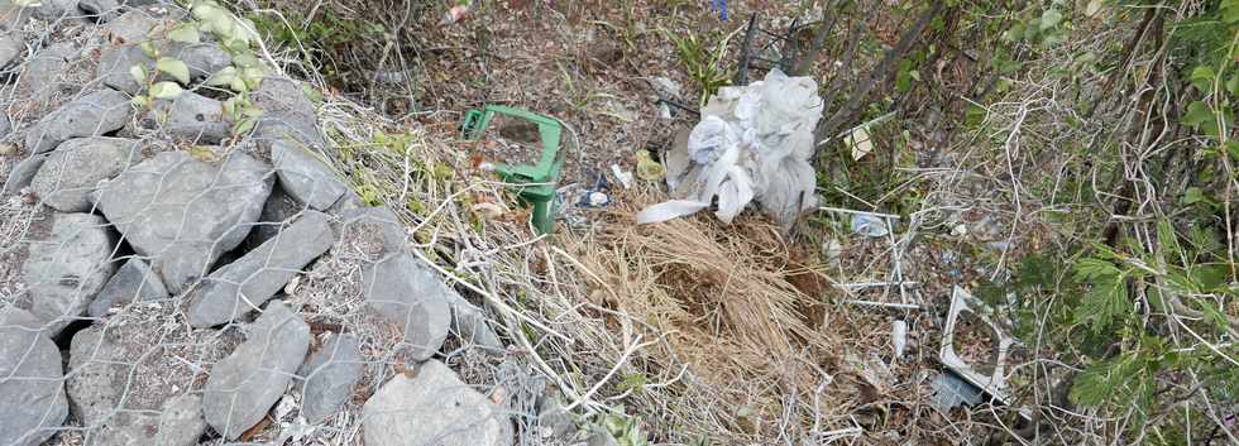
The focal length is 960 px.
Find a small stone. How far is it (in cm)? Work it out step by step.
Position in the image: (186, 210)
Edge pixels: (116, 225), (269, 191)
Size in pixels = √((269 − 116)² + (225 − 191)²) = 157 px
Physical size ≈ 27.3 cm
Depth = focal length × physical size / size in pixels = 960 × 27.3 / 157 = 166.9 cm
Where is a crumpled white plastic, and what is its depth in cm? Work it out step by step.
Position in the image: (751, 152)
Edge pixels: (639, 223), (816, 91)
Size in pixels = √((816 − 639)² + (223 − 91)²) = 221 px
Physical size ≈ 62.3 cm
Depth = focal length × physical size / size in pixels = 960 × 62.3 / 221 = 270.6 cm
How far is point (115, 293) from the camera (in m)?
1.598
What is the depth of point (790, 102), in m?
2.716
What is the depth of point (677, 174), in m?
2.817
